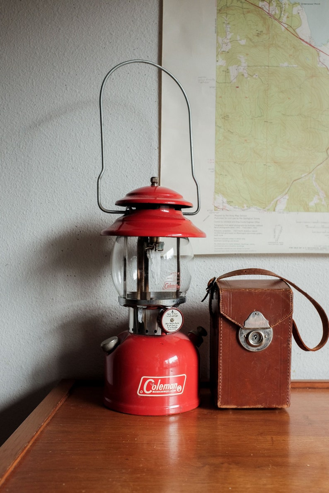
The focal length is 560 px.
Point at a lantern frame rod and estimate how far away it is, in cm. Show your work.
Pixel: (103, 144)
Edge pixels: (137, 59), (184, 215)
Span in pixels = sqrt((184 - 137)^2 + (215 - 59)^2) = 163 px
Real span ≈ 22.0 cm
Distance from the camera = focal length * real span / span in pixels = 560 * 22.0 / 163 = 75.6 cm
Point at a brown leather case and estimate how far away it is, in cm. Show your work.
Pixel: (253, 363)
Edge pixels: (250, 280), (250, 407)
Span in pixels = 407 - 280 = 127 px
Real span ≈ 16.7 cm
Distance from the camera = focal length * real span / span in pixels = 560 * 16.7 / 127 = 73.6 cm
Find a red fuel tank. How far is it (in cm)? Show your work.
Pixel: (152, 375)
Edge pixels: (105, 380), (198, 369)
Span in pixels = sqrt((198 - 105)^2 + (380 - 369)^2) = 94 px
Real span ≈ 12.0 cm
Distance from the camera = focal length * real span / span in pixels = 560 * 12.0 / 94 = 71.5 cm
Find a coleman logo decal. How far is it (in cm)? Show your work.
Pixel: (162, 385)
Edge pixels: (138, 388), (184, 383)
Span in pixels = sqrt((184 - 138)^2 + (388 - 383)^2) = 46 px
Real span ≈ 5.9 cm
Distance from the camera = focal length * real span / span in pixels = 560 * 5.9 / 46 = 71.8 cm
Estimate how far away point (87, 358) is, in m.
0.850
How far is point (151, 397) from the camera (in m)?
0.718
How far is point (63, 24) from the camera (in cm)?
83.1
